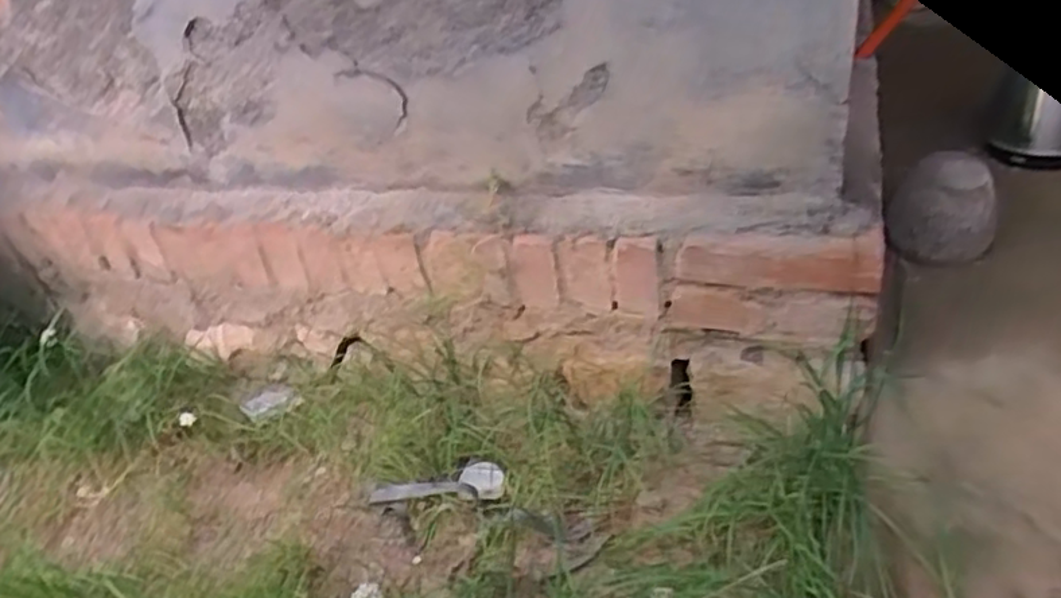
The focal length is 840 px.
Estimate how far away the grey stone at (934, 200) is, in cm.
108.2
